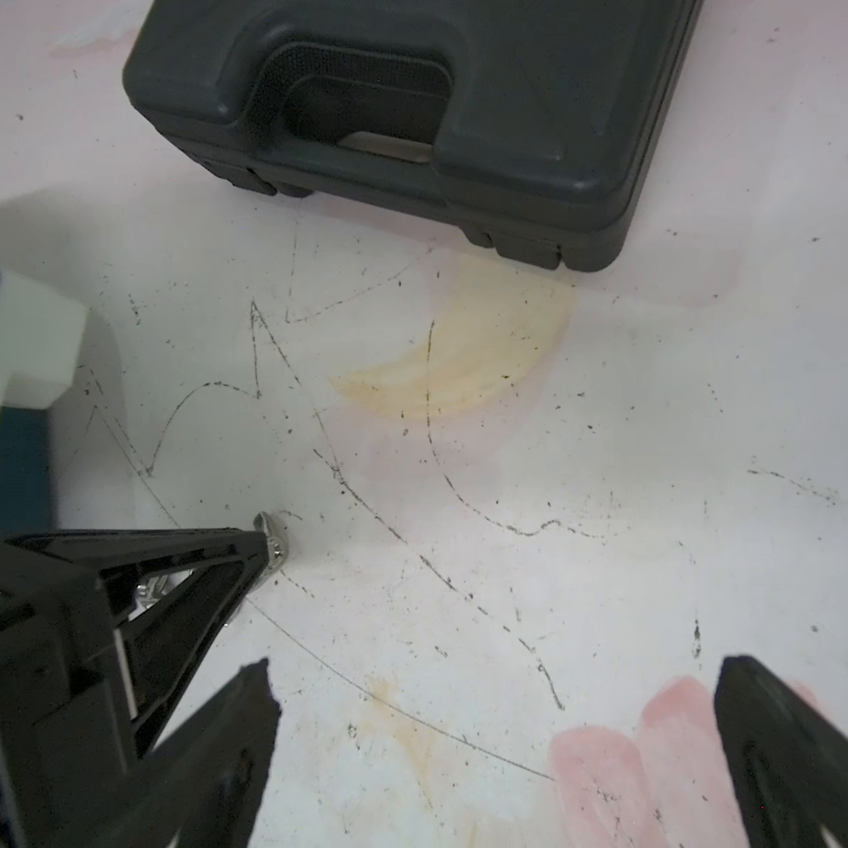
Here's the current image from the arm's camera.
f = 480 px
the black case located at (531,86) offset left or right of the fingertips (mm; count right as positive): +11
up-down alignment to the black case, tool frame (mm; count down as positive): -109
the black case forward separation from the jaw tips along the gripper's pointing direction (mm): 128
